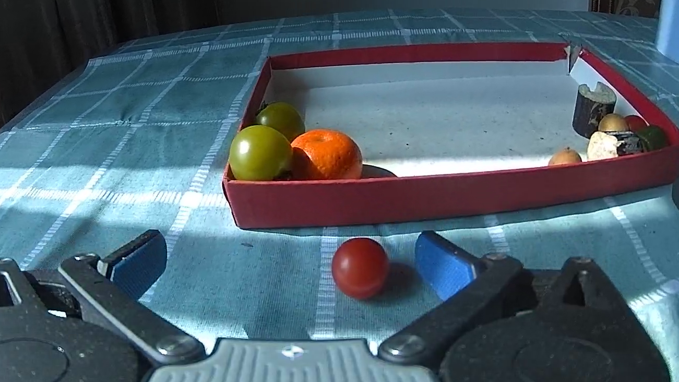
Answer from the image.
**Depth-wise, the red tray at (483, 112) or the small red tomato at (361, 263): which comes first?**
The small red tomato

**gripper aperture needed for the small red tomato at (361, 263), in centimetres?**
About 2.5 cm

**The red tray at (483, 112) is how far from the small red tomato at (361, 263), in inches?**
About 7.5 in

